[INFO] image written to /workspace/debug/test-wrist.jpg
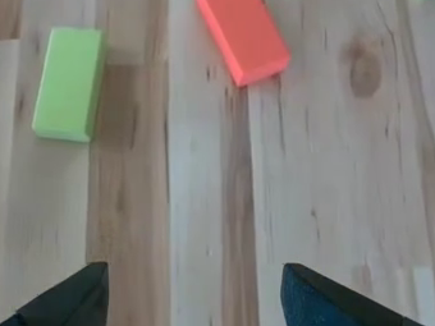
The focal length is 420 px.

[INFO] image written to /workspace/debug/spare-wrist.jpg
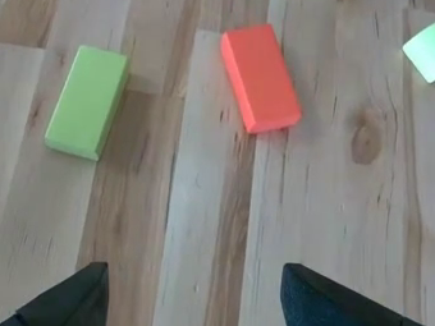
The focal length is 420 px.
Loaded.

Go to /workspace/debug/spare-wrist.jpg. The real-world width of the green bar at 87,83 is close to three centimetres.
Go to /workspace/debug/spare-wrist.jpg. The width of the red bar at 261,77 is three centimetres.
